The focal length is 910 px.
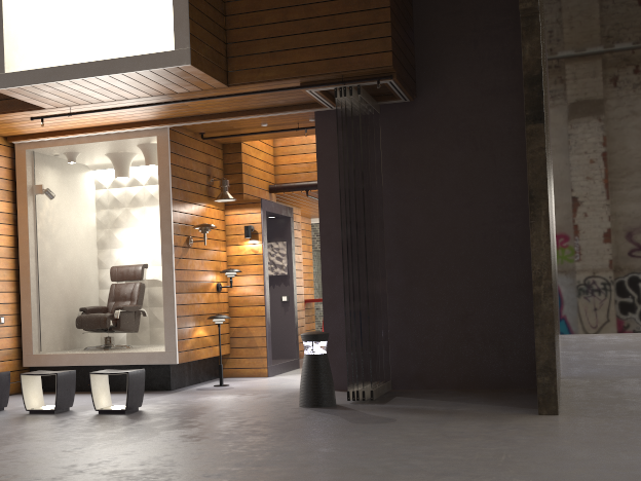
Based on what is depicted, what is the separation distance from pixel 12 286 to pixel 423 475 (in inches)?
277

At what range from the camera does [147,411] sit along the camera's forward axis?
27.7 ft

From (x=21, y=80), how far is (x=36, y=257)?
3.09 m

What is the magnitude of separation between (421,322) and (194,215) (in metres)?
3.13

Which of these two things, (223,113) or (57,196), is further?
(57,196)

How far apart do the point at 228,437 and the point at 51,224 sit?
218 inches

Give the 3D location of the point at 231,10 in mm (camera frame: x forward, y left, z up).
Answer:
(8806, 856, 2199)

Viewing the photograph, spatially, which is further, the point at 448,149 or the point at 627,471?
the point at 448,149

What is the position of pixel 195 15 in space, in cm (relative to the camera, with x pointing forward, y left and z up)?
(809, 111, 198)

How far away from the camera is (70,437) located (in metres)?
6.93

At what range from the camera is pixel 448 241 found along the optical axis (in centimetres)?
957

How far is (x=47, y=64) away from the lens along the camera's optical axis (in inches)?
358

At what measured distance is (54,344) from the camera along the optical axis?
36.4 feet

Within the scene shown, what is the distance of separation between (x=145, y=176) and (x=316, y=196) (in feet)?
9.19

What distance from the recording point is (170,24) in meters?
9.83

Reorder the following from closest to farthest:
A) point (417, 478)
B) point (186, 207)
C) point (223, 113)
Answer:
1. point (417, 478)
2. point (223, 113)
3. point (186, 207)

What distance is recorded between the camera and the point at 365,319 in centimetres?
874

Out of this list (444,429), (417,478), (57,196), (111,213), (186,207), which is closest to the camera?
(417,478)

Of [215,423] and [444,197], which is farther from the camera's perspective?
[444,197]

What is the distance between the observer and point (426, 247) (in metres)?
9.63

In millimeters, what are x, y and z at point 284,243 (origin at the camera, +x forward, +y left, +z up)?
(12997, 523, -39)

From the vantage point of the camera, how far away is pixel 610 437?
6152 mm

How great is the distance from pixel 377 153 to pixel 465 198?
3.42ft
